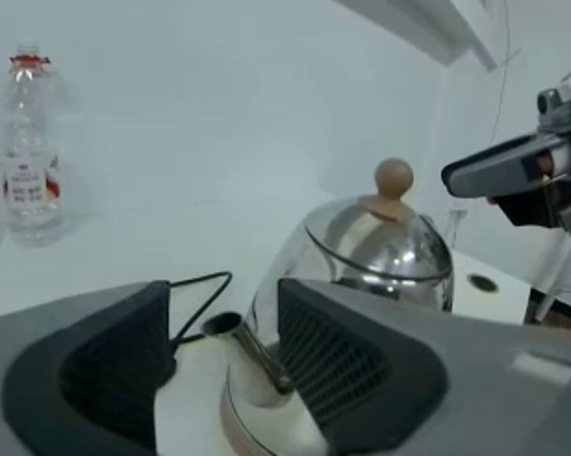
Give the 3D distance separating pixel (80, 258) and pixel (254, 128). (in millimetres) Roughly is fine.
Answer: 447 millimeters.
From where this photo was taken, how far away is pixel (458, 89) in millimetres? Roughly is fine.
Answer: 1261 millimeters.
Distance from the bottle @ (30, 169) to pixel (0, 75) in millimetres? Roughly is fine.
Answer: 165 millimeters.
